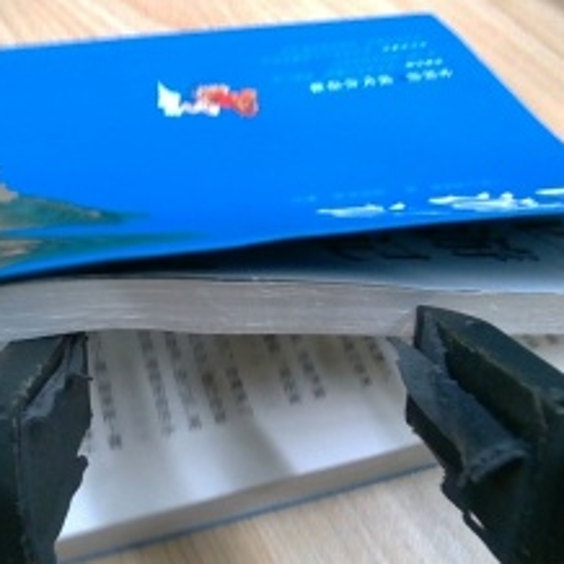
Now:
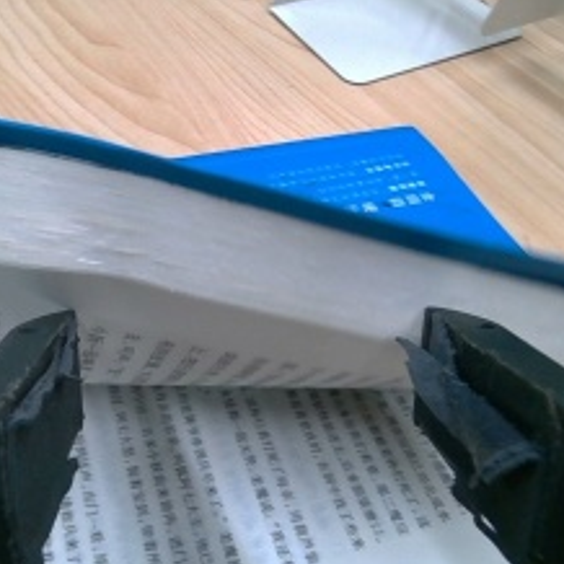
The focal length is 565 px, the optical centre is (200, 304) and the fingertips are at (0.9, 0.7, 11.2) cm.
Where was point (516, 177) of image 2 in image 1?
[534, 79]
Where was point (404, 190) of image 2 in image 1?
[421, 66]
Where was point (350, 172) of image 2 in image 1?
[365, 49]
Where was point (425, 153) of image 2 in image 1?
[445, 40]
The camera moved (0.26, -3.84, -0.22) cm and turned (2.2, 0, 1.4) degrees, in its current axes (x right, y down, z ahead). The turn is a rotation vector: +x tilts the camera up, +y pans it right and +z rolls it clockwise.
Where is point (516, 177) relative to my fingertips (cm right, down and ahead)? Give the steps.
In image 1: (534, 79)
Lens distortion: small
Corrected for the turn = (534, 79) rotated by (-2.2, 0, -1.4) degrees = (524, 96)
Disparity in y = 96 - 177 = -81 px
Pixels from centre = 96 - 304 = -208 px
Depth = (focal length * move down - pixels from centre * move ahead) / disparity = (565 * (-3.84) - (-208) * (-0.22)) / (-81) = (-2169.6 - 45.76) / (-81) = -2215.36 / (-81) = 27.4 cm
Right of the camera ~ 15.4 cm
Down from the camera ~ -6.3 cm
From the fingertips = (right, down, depth) - fingertips = (15.4, -6.3, 27.4) - (0.9, 0.7, 11.2) = (14.5, -7.0, 16.2) cm
Between the fingers? no
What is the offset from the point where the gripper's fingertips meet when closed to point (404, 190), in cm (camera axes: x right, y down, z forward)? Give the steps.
In image 1: (421, 66)
Lens distortion: small
Corrected for the turn = (421, 66) rotated by (-2.2, 0, -1.4) degrees = (412, 86)
Disparity in y = 86 - 190 = -104 px
Pixels from centre = 86 - 304 = -218 px
Depth = (focal length * move down - pixels from centre * move ahead) / disparity = (565 * (-3.84) - (-218) * (-0.22)) / (-104) = (-2169.6 - 47.96) / (-104) = -2217.56 / (-104) = 21.3 cm
Right of the camera = (x - centre x) * depth / focal length = (404 - 200) * 21.3 / 565 = 7.7 cm
Down from the camera = (y - centre y) * depth / focal length = (190 - 304) * 21.3 / 565 = -4.3 cm
From the fingertips = (right, down, depth) - fingertips = (7.7, -4.3, 21.3) - (0.9, 0.7, 11.2) = (6.8, -5.0, 10.1) cm
Between the fingers? no
